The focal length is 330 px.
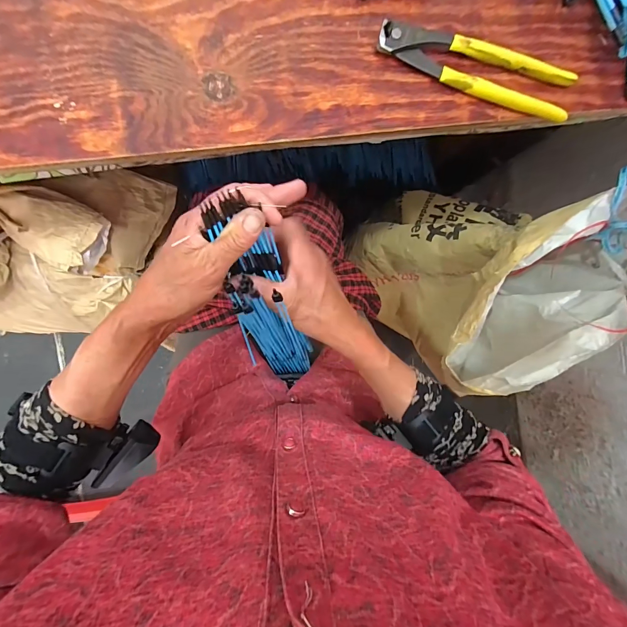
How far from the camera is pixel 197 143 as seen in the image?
1.071ft

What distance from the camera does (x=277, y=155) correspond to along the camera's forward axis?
0.780 m

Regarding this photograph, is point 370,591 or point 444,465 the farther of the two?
point 444,465

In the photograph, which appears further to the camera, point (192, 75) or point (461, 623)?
point (192, 75)

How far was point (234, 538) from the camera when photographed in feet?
0.669

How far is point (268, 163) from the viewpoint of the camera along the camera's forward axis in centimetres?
83.1

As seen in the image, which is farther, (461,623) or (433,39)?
(433,39)

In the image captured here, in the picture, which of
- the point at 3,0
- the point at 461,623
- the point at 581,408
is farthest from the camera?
the point at 581,408

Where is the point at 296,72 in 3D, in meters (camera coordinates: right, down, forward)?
(-0.017, -0.239, 0.332)

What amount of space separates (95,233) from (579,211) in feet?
2.410

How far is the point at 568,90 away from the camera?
35.4 cm

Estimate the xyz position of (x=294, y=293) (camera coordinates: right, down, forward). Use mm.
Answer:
(-18, -18, 309)

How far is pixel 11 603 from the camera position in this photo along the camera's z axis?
0.169 meters

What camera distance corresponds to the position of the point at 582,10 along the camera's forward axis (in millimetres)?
350

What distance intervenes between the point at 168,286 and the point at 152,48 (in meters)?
0.256

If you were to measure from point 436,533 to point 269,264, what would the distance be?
23.3 centimetres

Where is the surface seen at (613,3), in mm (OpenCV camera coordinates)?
(293, -303, 326)

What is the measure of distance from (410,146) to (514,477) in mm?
825

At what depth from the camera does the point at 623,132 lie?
0.673m

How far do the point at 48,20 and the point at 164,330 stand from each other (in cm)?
32.2

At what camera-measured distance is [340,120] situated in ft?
1.104

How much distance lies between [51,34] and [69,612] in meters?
0.462

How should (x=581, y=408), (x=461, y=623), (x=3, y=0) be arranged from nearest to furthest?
(x=461, y=623), (x=3, y=0), (x=581, y=408)
